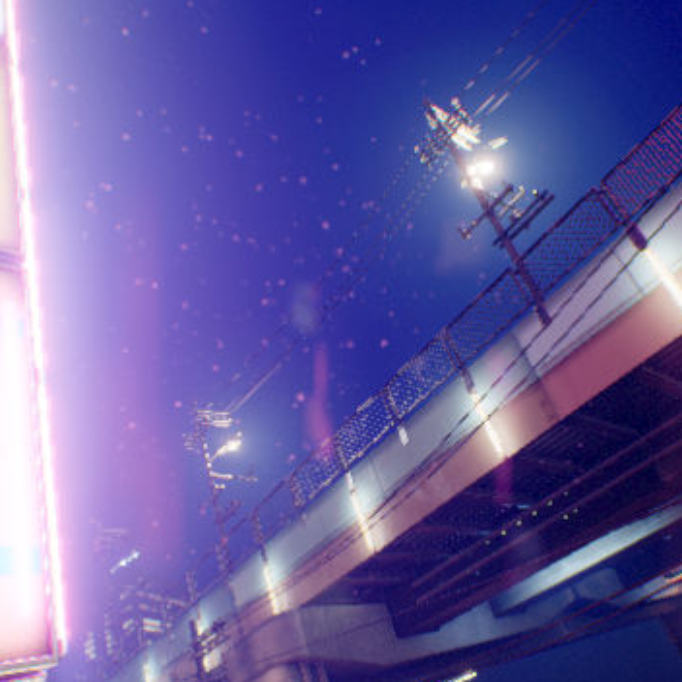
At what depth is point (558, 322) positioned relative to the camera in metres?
13.4

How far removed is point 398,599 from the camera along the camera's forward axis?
20.1m

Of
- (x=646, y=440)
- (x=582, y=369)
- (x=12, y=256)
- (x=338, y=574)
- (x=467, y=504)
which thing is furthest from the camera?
(x=338, y=574)

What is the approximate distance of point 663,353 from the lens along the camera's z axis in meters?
12.3

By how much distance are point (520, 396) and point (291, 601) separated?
10.4m

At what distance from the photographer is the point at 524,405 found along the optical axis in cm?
1371

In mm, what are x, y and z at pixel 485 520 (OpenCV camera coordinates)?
(4333, 5360, 17489)

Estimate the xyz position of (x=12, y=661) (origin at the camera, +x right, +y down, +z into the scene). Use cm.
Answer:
(-196, 196, 374)

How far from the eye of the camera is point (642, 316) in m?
12.0

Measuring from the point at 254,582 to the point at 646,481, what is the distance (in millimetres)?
13117

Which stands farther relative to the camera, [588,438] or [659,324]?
[588,438]

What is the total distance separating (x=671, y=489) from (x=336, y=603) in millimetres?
10906

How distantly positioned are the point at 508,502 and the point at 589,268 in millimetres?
6707

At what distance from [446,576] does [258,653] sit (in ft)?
20.7

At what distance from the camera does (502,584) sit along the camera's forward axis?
18.3 metres

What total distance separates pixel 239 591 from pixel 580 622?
17699 mm

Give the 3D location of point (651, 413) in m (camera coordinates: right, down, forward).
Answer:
(7.67, 1.82, 14.40)

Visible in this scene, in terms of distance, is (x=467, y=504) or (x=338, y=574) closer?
(x=467, y=504)

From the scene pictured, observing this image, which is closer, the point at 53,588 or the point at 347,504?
the point at 53,588

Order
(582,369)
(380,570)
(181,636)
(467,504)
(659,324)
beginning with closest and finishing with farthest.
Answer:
(659,324) < (582,369) < (467,504) < (380,570) < (181,636)

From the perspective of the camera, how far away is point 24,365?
17.0ft

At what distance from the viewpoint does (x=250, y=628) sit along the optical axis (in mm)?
20454

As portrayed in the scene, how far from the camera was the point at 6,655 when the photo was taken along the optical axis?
3.76 meters
